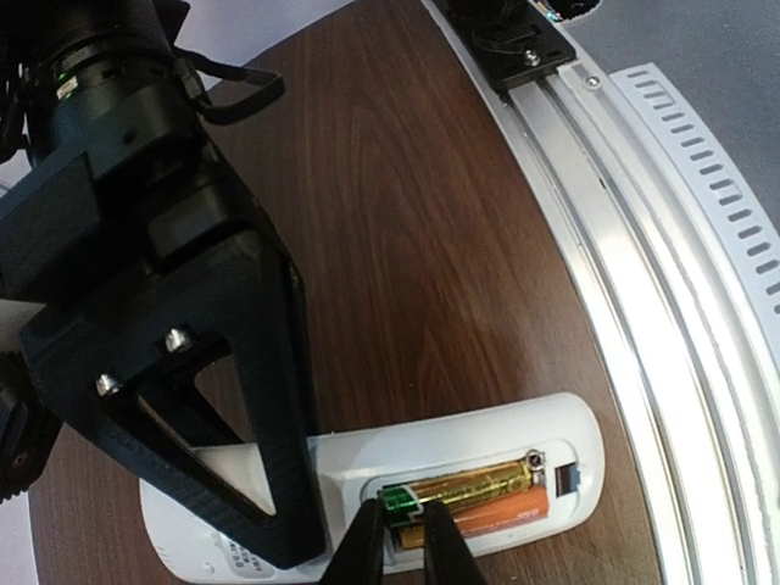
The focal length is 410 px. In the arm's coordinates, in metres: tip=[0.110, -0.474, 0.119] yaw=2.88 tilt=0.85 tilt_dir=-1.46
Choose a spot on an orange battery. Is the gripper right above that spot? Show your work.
Orange battery: pixel (516, 508)
Going straight down, the gripper lands at: (404, 517)
Offset right in the image ≈ 0.026 m
Offset up in the image ≈ 0.000 m
Image right, in the arm's axes = (cos(yaw), sin(yaw)) = (cos(2.88), sin(2.88)) = (-0.966, 0.259)
Image up, in the arm's axes = (-sin(yaw), cos(yaw)) = (-0.259, -0.966)
Move = offset right · image right + offset up · image up = 0.026 · (-0.966, 0.259) + 0.000 · (-0.259, -0.966) = (-0.025, 0.007) m
Target = tip + move = (0.110, -0.474) + (-0.025, 0.007) = (0.085, -0.467) m
Length of the move = √((-0.025)² + 0.007²) = 0.026 m
Lined up (within 0.02 m)? 0.026 ≥ 0.02, so no
